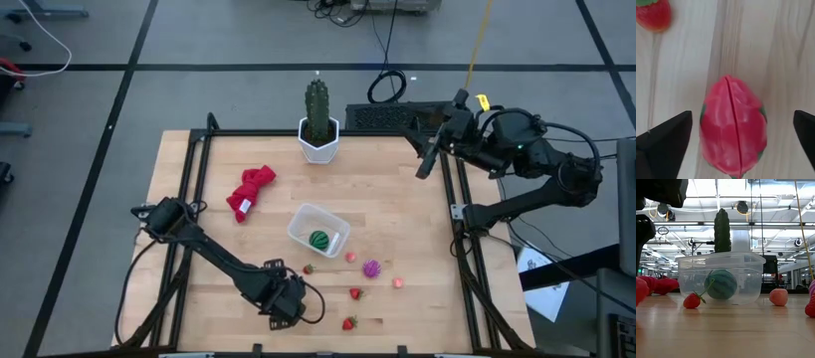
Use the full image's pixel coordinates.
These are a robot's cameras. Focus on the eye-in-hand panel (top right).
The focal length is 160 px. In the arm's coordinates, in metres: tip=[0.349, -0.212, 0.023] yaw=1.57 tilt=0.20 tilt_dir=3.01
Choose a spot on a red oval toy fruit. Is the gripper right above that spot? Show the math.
Red oval toy fruit: at (733, 126)
Spot straight below the gripper: (744, 119)
Error right in the image ≈ -0.008 m
Error up in the image ≈ 0.004 m
Image right, in the arm's axes = (cos(yaw), sin(yaw)) = (cos(1.57), sin(1.57)) = (0.001, 1.000)
Image up, in the arm's axes = (-sin(yaw), cos(yaw)) = (-1.000, 0.001)
Move = error right × image right + error up × image up = -0.008 × (0.001, 1.000) + 0.004 × (-1.000, 0.001) = (-0.004, -0.008) m
Goal = tip + move = (0.349, -0.212) + (-0.004, -0.008) = (0.345, -0.220) m
Length of the move = √((-0.004)² + (-0.008)²) = 0.009 m
Lined up (within 0.02 m)? 0.009 < 0.02, so yes
